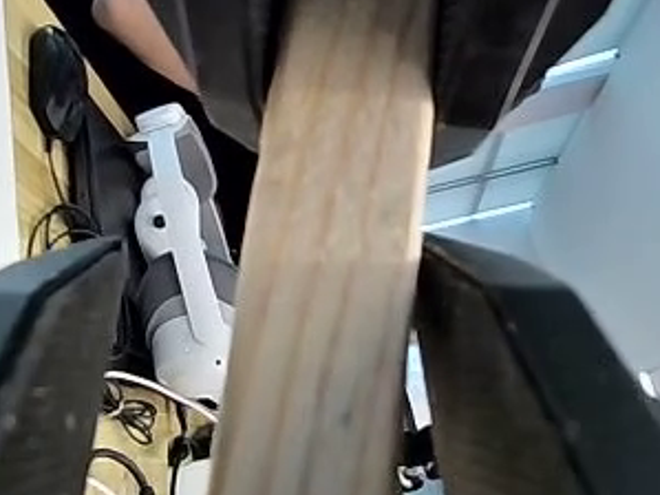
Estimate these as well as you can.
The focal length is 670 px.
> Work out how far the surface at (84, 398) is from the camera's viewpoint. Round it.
Roughly 0.08 meters.
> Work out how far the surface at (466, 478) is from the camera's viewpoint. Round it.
Roughly 0.08 meters.
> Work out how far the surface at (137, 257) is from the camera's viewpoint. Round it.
Roughly 0.61 meters.
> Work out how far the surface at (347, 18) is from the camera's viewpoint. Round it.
Roughly 0.09 meters.
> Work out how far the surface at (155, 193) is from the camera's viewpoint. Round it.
Roughly 0.62 meters.
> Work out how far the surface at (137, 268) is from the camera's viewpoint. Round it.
Roughly 0.60 meters.
